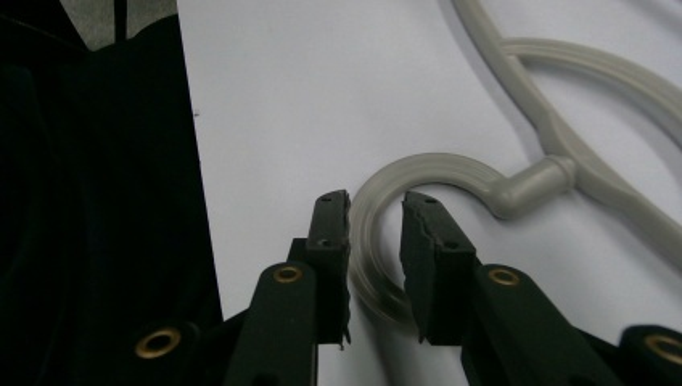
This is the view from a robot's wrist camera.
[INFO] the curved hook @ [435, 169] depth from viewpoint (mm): 119
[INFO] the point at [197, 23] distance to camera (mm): 192
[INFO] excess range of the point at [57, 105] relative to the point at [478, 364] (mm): 154
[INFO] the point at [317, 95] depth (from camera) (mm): 166
